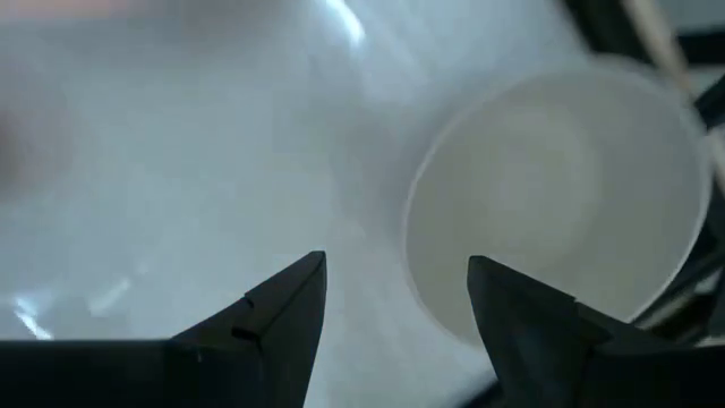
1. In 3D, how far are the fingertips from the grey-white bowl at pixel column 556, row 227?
roughly 173 millimetres
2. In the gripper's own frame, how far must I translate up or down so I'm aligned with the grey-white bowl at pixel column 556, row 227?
down: 41 millimetres
